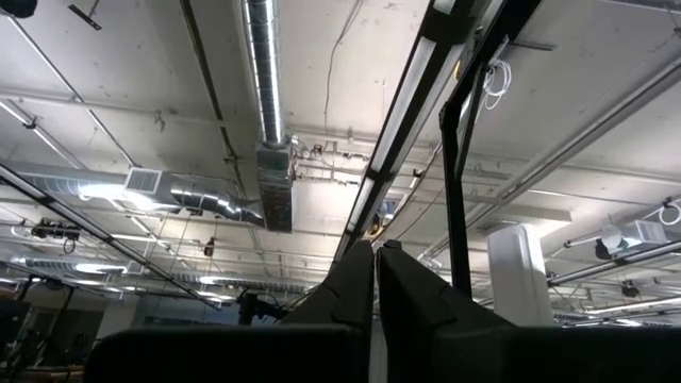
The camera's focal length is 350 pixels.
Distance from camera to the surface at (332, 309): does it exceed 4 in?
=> no
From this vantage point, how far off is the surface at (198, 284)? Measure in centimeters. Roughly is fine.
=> 485 cm
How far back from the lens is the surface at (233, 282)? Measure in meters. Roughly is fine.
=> 4.87 m
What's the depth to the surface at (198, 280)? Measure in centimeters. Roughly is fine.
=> 479 cm
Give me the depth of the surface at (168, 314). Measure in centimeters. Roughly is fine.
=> 479 cm
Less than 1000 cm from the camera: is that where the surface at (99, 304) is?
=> yes
